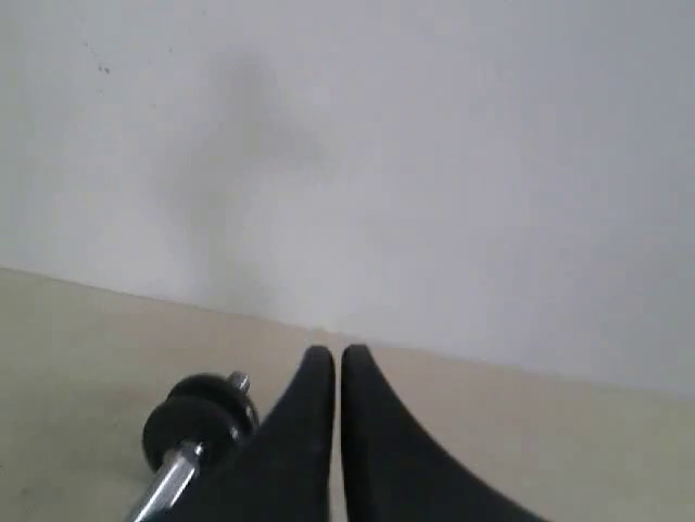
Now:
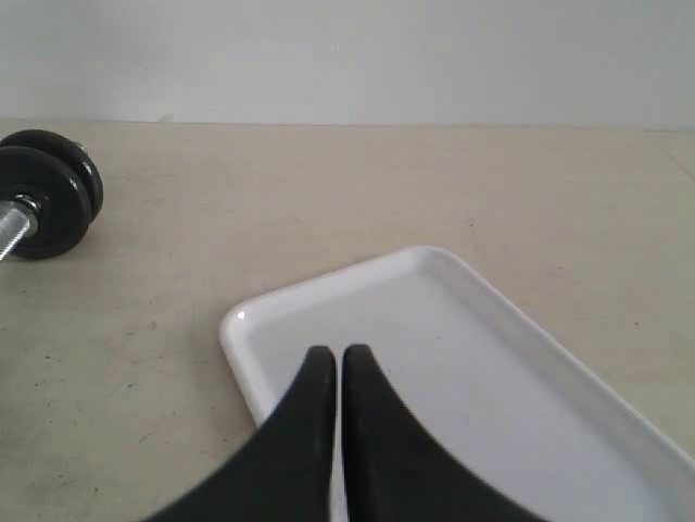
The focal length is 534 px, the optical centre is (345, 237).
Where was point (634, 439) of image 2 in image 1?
out of view
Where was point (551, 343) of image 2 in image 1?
out of view
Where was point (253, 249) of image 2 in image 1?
out of view
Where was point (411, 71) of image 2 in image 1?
[572, 335]
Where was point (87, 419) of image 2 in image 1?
out of view
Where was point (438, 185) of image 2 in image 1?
[595, 485]
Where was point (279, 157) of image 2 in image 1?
[423, 403]
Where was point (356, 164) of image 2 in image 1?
[503, 431]
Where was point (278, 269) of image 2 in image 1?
out of view
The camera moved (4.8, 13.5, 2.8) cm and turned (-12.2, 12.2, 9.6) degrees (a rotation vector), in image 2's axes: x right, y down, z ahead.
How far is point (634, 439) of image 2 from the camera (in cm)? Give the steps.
Match in image 1: out of view, so can't triangulate
Depth by eye ≈ 30.9 cm
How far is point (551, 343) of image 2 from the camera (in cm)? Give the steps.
Match in image 1: out of view, so can't triangulate
Depth by eye ≈ 36.1 cm
